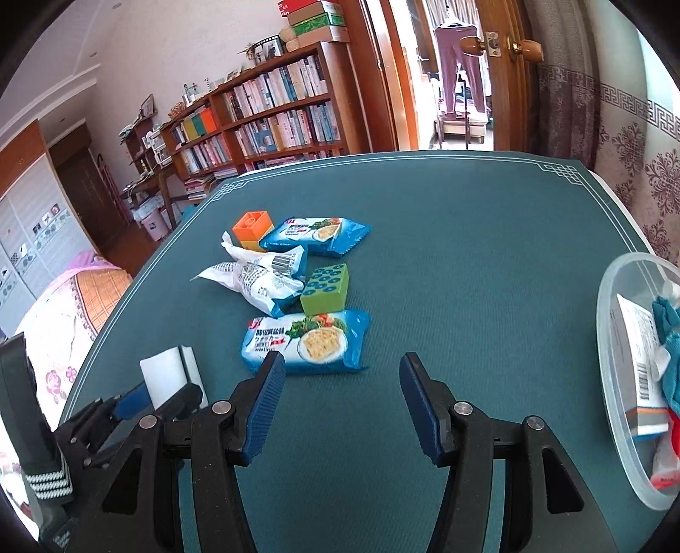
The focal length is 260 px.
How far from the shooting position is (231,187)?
1.671ft

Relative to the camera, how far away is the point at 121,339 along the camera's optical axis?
0.269 m

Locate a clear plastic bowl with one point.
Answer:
(611,383)

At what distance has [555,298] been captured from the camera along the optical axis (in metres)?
0.162

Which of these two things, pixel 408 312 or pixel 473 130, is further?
pixel 473 130

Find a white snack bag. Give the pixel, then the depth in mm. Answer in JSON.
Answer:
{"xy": [255, 281], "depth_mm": 200}

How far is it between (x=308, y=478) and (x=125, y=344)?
304 mm

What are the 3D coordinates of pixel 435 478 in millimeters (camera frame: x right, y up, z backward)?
(54, -107, -112)

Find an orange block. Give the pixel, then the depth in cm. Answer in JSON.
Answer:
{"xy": [253, 226], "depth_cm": 26.7}

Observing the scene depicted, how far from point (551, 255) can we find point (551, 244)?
18mm

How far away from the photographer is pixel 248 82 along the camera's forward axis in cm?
104.2

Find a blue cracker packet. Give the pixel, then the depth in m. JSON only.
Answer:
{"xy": [306, 340], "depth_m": 0.175}

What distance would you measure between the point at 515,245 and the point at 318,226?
0.202 metres

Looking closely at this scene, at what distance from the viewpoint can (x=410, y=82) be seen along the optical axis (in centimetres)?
171.3

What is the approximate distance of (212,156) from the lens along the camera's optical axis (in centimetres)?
156.2

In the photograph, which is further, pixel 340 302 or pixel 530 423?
pixel 340 302

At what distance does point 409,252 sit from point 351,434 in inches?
6.57

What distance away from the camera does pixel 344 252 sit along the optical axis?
0.249 meters

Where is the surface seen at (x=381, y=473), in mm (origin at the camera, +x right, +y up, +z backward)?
(23, -107, -123)

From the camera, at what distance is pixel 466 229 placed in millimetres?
241

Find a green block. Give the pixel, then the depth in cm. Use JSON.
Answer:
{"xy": [327, 289], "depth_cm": 18.4}

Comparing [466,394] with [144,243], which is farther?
[144,243]
